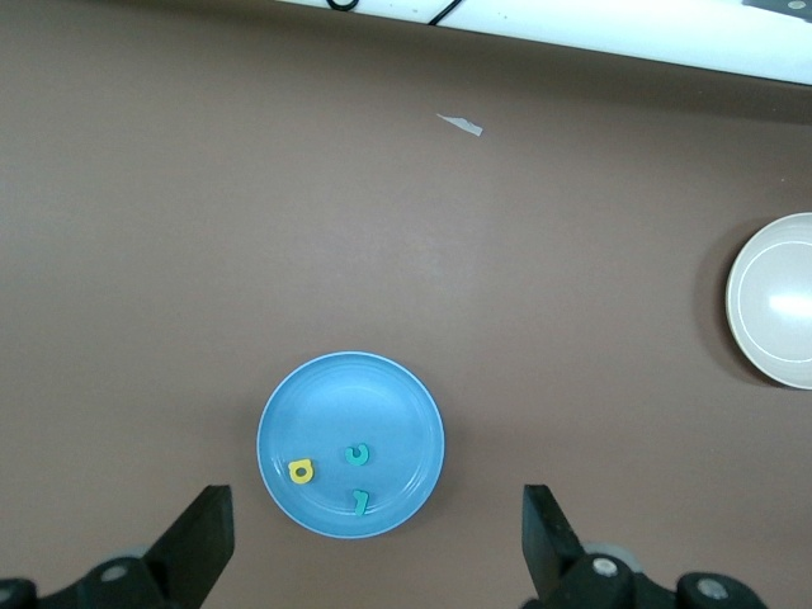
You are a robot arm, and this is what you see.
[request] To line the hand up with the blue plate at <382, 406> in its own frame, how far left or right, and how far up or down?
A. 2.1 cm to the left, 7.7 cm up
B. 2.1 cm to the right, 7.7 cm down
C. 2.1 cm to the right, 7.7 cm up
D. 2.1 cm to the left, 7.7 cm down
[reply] D
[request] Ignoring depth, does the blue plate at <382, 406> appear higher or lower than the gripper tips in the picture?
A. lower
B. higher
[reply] B
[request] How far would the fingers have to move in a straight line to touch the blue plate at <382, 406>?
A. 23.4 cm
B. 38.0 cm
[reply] B
